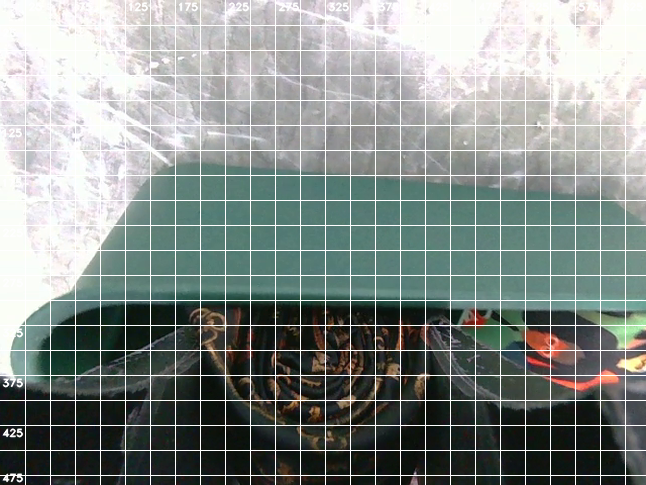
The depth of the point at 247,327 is eleven centimetres.
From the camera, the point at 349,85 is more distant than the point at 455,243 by three centimetres.
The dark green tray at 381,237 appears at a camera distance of thirteen centimetres.
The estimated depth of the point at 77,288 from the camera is ten centimetres.
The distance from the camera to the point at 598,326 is twelve centimetres.
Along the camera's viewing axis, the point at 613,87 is seventeen centimetres out.
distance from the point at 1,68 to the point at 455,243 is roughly fifteen centimetres
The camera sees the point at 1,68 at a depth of fifteen centimetres.
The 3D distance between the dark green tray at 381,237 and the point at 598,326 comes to seven centimetres.
